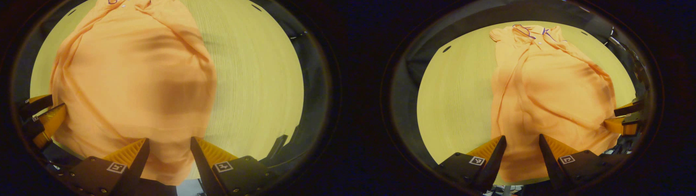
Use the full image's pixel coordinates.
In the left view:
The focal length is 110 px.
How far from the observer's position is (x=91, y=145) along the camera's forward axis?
0.391 feet

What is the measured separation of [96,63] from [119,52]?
0.04m

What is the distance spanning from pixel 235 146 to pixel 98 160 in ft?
0.61

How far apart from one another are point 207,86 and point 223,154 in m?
0.10

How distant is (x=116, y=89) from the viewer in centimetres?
12.0

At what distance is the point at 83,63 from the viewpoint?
0.11 meters

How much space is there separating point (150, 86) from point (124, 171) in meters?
0.11

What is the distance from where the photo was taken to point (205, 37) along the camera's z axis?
128 mm

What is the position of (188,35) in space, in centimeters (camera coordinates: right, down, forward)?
(2.1, -9.5, 11.9)

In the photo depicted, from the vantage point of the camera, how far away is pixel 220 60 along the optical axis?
12.9 centimetres

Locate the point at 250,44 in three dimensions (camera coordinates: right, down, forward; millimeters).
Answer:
(145, -110, 132)

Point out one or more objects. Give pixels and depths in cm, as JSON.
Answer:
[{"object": "shirt", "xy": [133, 74], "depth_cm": 12.1}]

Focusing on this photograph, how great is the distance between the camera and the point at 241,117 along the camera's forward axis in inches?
5.20

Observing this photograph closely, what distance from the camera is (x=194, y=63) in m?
0.13

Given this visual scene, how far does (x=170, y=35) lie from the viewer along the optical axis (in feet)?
0.39
